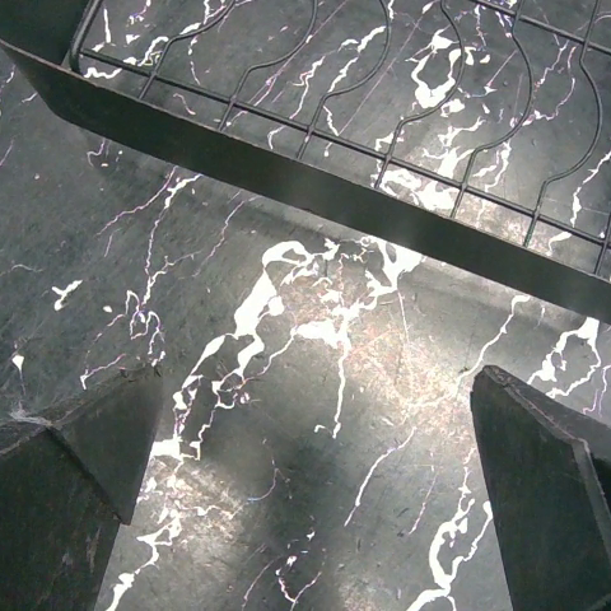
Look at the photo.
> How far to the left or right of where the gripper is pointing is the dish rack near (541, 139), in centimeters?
The TCP must translate sideways to align with the dish rack near (541, 139), by 11 cm to the right.
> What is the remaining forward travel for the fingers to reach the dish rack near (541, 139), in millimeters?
The dish rack near (541, 139) lies ahead of the gripper tips, along the gripper axis, by 160 mm.
